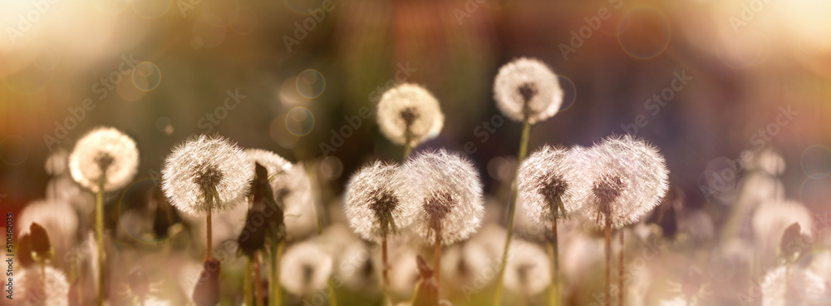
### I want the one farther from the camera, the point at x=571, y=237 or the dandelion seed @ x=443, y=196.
The point at x=571, y=237 is the more distant one.

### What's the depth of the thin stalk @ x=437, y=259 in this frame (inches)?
Roughly 9.3 inches from the viewpoint.

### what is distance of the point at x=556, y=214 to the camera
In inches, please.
Depth: 9.2 inches.

